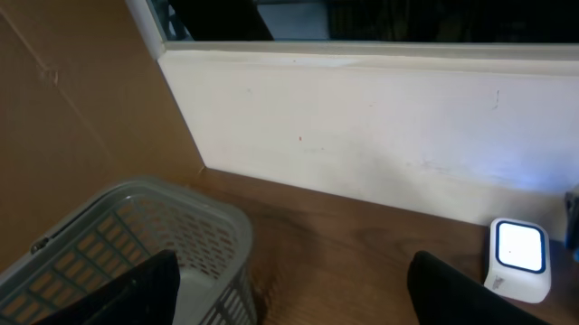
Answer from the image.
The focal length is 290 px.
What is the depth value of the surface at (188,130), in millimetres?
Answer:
846 mm
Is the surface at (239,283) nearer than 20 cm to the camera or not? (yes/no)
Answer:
no
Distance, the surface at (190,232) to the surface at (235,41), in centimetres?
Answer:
42.1 cm
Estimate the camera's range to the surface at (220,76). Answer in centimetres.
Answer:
66.6 cm
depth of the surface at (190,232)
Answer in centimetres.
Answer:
50.6 cm
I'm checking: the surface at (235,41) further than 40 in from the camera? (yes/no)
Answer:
no
